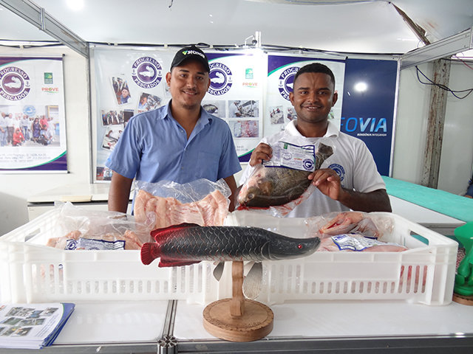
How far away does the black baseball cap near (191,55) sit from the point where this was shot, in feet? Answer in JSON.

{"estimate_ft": 6.5}

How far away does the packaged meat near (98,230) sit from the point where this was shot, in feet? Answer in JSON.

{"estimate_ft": 4.7}

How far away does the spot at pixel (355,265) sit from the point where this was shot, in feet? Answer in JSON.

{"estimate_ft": 4.2}

